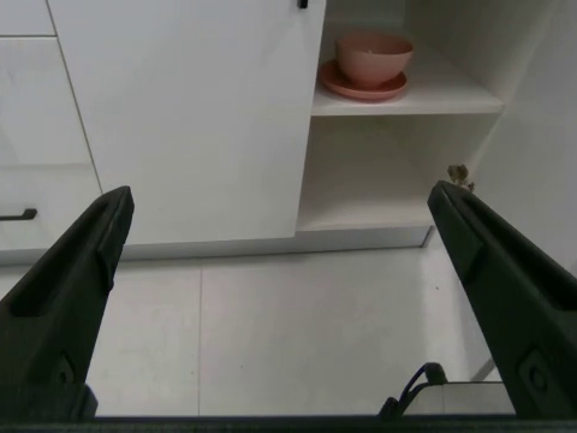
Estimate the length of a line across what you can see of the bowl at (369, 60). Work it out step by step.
Physical size ≈ 12.8 cm
Endpoints: (338, 60), (409, 60)
Size in pixels = 409 - 338 = 71 px
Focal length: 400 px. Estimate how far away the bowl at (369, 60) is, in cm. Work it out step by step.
Depth = focal length × physical size / size in pixels = 400 × 12.8 / 71 = 72.1 cm
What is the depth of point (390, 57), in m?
0.705
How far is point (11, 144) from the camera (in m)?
0.678
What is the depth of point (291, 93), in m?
0.645
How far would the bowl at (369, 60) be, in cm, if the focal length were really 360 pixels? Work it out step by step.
Depth = focal length × physical size / size in pixels = 360 × 12.8 / 71 = 64.9 cm
